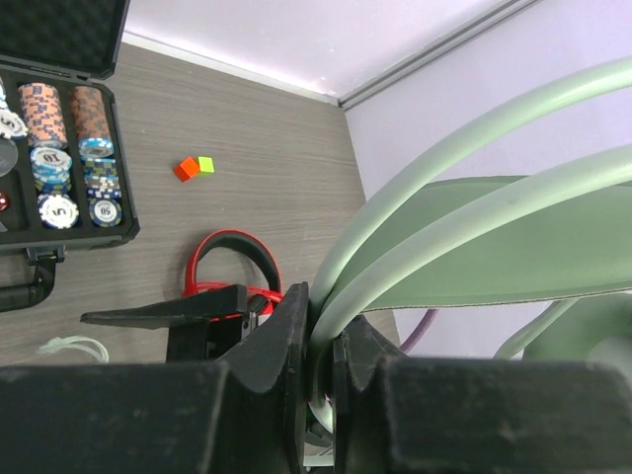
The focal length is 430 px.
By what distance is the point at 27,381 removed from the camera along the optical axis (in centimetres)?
3.6

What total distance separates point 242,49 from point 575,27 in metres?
0.614

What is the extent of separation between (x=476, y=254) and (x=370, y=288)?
3.2 cm

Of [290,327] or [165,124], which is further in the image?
[165,124]

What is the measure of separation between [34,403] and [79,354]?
0.546 m

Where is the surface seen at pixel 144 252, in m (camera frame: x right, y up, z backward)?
(-0.236, -0.021, -0.593)

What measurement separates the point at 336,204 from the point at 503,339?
0.447 meters

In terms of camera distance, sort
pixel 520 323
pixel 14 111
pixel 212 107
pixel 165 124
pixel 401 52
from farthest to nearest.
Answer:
1. pixel 401 52
2. pixel 520 323
3. pixel 212 107
4. pixel 165 124
5. pixel 14 111

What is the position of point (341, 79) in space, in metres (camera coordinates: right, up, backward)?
(0.059, 0.364, -0.987)

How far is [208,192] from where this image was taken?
701 mm

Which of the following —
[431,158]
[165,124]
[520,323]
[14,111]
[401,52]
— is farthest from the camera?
[401,52]

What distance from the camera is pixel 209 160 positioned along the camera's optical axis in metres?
0.684

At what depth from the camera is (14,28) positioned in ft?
1.563

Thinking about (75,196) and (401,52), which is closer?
(75,196)

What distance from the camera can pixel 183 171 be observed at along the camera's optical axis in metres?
0.655

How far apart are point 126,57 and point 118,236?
31.0cm

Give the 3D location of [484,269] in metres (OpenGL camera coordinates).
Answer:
(0.044, -0.008, -0.110)

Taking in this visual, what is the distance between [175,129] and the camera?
68.4 centimetres

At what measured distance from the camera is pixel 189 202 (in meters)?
0.668

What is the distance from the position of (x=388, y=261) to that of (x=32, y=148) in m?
0.518

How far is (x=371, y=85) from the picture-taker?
1.024 m

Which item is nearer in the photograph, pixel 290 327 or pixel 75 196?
pixel 290 327

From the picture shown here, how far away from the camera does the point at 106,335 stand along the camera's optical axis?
528mm
